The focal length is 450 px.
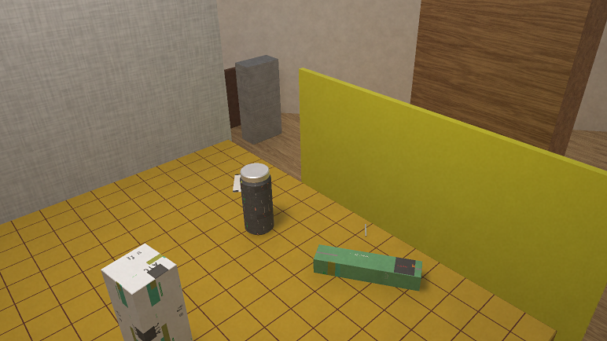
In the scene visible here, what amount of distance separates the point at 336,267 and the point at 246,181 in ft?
0.812

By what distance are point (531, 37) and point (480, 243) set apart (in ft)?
2.816

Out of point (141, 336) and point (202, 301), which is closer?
point (141, 336)

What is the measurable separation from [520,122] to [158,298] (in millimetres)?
1560

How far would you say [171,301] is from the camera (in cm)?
64.9

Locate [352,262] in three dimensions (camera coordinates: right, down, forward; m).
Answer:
(0.094, 0.174, 0.847)

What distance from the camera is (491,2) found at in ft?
5.369

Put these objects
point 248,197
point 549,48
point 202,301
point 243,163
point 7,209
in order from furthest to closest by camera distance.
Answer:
1. point 549,48
2. point 243,163
3. point 7,209
4. point 248,197
5. point 202,301

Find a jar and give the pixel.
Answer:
(257, 199)

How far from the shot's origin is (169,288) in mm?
637

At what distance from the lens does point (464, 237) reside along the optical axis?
1.210 metres

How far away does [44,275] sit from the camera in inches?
35.02

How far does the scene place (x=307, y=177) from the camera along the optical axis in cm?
166.6

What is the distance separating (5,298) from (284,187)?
0.608 m

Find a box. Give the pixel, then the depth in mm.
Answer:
(368, 267), 833 mm

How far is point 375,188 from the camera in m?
1.409

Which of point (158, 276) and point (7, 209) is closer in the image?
point (158, 276)

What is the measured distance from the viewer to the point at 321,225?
1.004 metres

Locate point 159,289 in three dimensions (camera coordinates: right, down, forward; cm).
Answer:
(-19.7, 16.3, 62.2)
